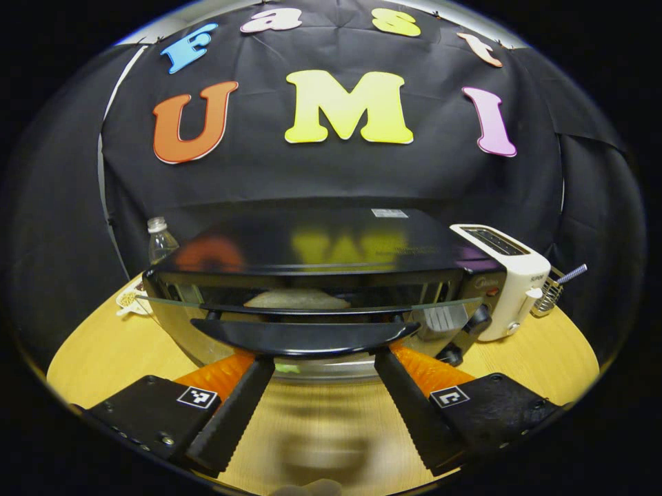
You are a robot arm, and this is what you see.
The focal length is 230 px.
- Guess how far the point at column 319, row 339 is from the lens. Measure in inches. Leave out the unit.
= 3.9
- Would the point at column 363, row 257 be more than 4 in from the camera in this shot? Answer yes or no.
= yes
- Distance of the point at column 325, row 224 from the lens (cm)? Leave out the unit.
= 24.3
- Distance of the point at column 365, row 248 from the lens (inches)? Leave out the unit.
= 6.9
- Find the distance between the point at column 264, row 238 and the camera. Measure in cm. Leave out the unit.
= 20.4
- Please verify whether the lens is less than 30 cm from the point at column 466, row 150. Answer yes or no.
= no
